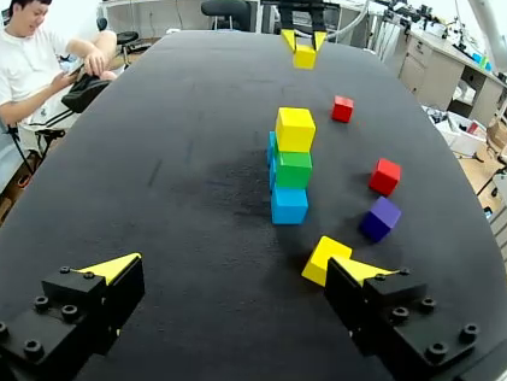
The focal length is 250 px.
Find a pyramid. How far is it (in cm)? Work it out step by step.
Location: (290, 165)
Endpoints: (284, 224), (294, 107)
Span in pixels = sqrt((294 - 284)**2 + (224 - 107)**2) = 117 px
Physical span ~ 11.4 cm
Distance from the camera = focal length * physical span / span in pixels = 250 * 11.4 / 117 = 24.4 cm
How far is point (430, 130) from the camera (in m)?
0.39
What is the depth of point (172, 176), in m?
0.29
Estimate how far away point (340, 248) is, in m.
0.20
